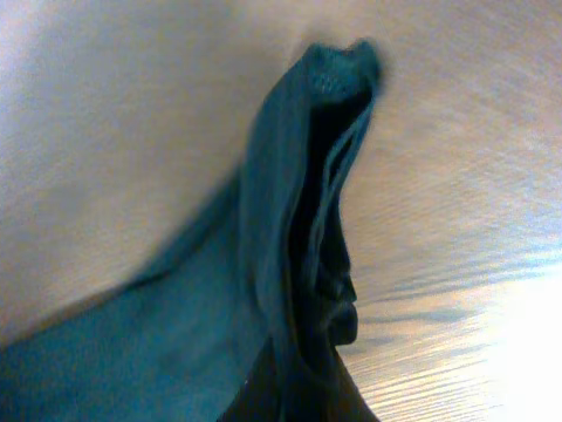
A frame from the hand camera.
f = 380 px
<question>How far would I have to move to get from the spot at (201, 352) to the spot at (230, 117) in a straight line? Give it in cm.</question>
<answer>13.9 centimetres</answer>
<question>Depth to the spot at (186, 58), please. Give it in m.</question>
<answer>0.231 metres</answer>
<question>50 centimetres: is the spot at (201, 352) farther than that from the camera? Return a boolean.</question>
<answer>false</answer>
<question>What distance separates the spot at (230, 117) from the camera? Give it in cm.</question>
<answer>22.0 centimetres</answer>
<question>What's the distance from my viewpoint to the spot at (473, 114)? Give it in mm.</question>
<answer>172 millimetres</answer>
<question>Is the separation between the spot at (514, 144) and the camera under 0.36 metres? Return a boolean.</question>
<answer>true</answer>
